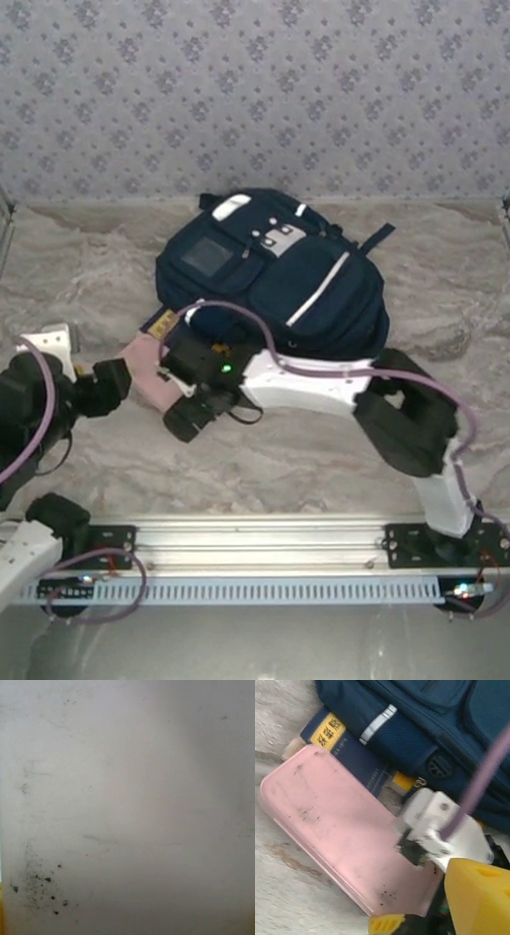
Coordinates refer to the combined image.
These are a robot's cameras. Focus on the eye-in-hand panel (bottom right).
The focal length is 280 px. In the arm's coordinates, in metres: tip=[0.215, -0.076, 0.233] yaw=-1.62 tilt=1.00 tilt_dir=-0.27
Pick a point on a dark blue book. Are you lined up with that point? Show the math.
Dark blue book: pixel (330, 733)
Where the gripper would land, going straight down: (277, 907)
Offset right in the picture ≈ 0.045 m
Offset up in the picture ≈ 0.213 m
Picture right, in the arm's axes = (cos(yaw), sin(yaw)) = (cos(-1.62), sin(-1.62)) = (-0.049, -0.999)
Picture up, in the arm's axes = (-sin(yaw), cos(yaw)) = (0.999, -0.049)
Move = offset right × picture right + offset up × picture up = 0.045 × (-0.049, -0.999) + 0.213 × (0.999, -0.049) = (0.211, -0.055) m
Target = tip + move = (0.215, -0.076) + (0.211, -0.055) = (0.426, -0.131) m
Length of the move = √(0.211² + (-0.055)²) = 0.218 m
Lined up (within 0.02 m)? 0.218 ≥ 0.02, so no
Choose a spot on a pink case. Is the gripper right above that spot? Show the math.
Pink case: pixel (341, 825)
Where the gripper would land, going straight down: (277, 907)
Offset right in the picture ≈ 0.049 m
Offset up in the picture ≈ 0.074 m
Picture right, in the arm's axes = (cos(yaw), sin(yaw)) = (cos(-1.62), sin(-1.62)) = (-0.049, -0.999)
Picture up, in the arm's axes = (-sin(yaw), cos(yaw)) = (0.999, -0.049)
Move = offset right × picture right + offset up × picture up = 0.049 × (-0.049, -0.999) + 0.074 × (0.999, -0.049) = (0.072, -0.053) m
Target = tip + move = (0.215, -0.076) + (0.072, -0.053) = (0.287, -0.129) m
Length of the move = √(0.072² + (-0.053)²) = 0.089 m
Lined up (within 0.02 m)? 0.089 ≥ 0.02, so no
